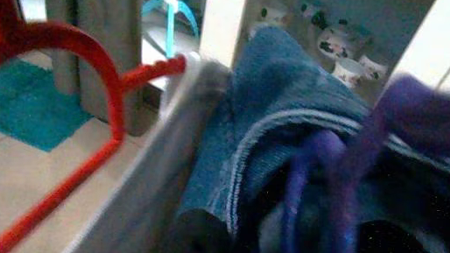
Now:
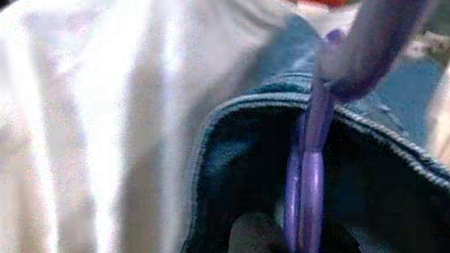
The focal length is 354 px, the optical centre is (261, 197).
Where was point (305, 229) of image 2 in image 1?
moved
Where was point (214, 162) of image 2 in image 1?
moved
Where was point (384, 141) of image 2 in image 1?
on the gripper
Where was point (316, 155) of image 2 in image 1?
moved
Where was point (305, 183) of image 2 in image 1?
moved
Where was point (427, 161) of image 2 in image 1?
on the gripper
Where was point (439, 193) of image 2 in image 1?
on the gripper
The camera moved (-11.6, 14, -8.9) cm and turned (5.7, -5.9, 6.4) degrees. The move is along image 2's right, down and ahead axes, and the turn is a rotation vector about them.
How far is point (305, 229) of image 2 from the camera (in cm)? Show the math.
In image 1: it moved, so can't triangulate
Estimated depth ≈ 7.0 cm
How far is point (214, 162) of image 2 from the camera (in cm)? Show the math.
In image 1: it moved, so can't triangulate
Estimated depth ≈ 9.3 cm
